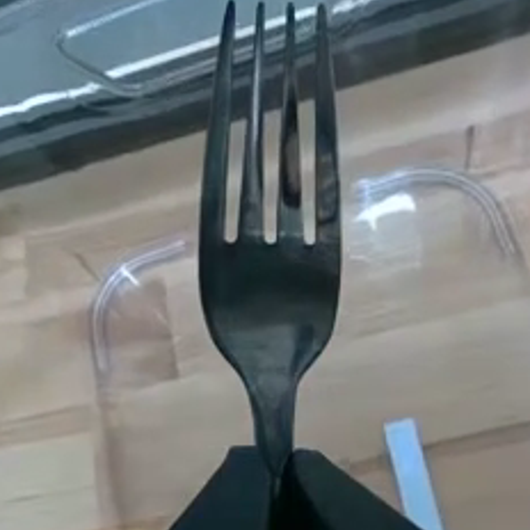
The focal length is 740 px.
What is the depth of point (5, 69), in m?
0.271
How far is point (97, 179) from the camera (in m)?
0.287
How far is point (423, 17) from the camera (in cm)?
25.3
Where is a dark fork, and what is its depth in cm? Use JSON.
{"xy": [266, 279], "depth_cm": 11.2}
